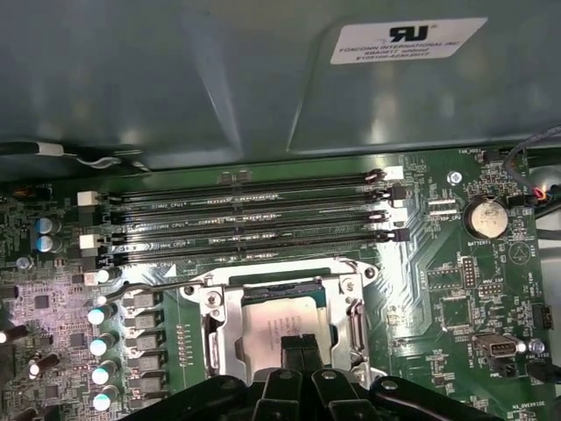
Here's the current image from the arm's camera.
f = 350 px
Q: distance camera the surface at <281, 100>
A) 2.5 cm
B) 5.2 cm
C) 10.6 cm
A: C)
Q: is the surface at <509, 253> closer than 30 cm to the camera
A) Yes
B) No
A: A)
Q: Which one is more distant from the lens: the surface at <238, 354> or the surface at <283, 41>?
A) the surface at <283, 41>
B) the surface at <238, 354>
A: B)
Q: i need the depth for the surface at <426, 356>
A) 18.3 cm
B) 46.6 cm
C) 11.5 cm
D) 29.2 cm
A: A)
